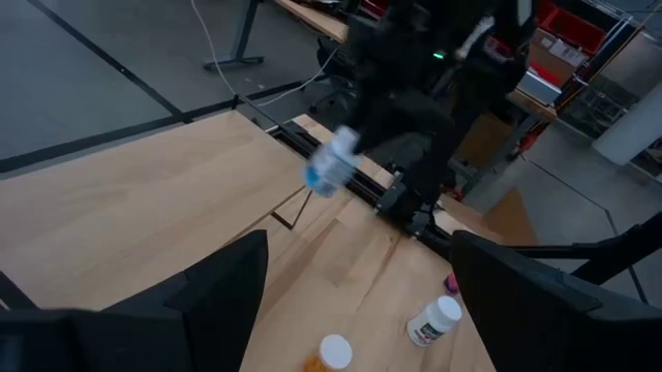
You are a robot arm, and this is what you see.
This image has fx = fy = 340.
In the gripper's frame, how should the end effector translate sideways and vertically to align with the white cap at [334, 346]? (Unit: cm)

left 0.9 centimeters; down 29.1 centimeters

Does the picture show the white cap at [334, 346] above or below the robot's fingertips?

below

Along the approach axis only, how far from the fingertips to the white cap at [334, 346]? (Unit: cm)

about 24.6 centimeters

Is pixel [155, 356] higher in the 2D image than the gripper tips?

no

